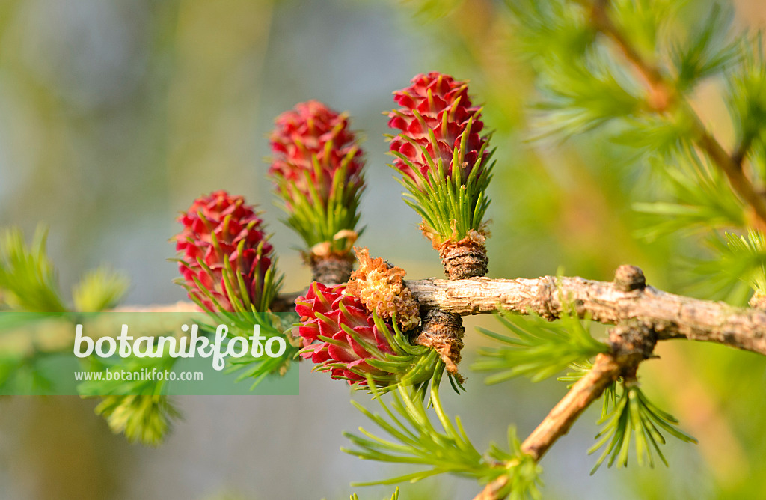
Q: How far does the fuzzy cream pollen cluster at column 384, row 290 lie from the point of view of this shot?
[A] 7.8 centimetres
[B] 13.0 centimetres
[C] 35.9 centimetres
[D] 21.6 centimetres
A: [A]
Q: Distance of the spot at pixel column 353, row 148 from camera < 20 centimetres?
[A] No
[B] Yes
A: [B]
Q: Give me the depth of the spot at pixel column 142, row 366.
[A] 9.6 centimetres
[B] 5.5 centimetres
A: [A]
